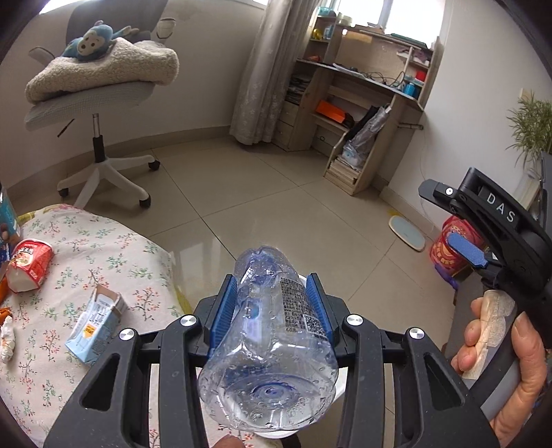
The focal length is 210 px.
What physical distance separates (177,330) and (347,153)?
1323 millimetres

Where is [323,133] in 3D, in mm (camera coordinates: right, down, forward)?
(436, -795, 1624)

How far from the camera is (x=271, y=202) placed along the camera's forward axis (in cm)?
100.0

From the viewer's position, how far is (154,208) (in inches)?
30.57

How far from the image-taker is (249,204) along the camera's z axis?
0.94 meters

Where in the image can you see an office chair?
[93,103]

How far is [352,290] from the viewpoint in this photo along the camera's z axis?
0.72 m

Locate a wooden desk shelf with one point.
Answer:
(362, 113)

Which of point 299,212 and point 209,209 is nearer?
point 209,209

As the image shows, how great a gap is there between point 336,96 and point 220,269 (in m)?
1.45

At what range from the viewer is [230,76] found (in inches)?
45.83

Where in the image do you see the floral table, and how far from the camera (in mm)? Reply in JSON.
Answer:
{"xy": [104, 247], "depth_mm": 305}

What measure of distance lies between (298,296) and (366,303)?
0.71 m

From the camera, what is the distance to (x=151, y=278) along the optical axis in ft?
0.98

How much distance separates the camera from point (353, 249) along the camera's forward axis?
88.7 cm

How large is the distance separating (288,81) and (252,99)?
0.31 m

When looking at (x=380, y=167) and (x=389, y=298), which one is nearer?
(x=389, y=298)

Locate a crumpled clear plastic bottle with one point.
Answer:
(273, 331)

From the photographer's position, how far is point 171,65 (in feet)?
1.41

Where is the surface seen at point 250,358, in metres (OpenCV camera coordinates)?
(-0.007, 0.046, 0.064)

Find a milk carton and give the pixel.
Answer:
[95,324]

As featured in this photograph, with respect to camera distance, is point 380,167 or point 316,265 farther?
point 380,167

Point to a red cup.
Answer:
(29,265)
